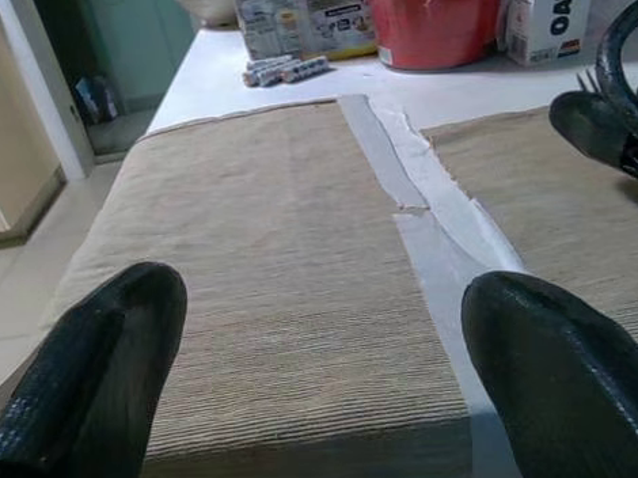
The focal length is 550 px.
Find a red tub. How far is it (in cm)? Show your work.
Position in the image: (435, 3)
Endpoints: (373, 20), (498, 0)
Size in the image = sqrt((498 - 373)**2 + (20 - 0)**2) = 127 px
Real size ~ 9.9 cm
Distance = focal length * real size / size in the image = 550 * 9.9 / 127 = 42.9 cm
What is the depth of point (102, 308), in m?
0.077
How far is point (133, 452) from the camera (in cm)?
7.9
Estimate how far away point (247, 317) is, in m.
0.235
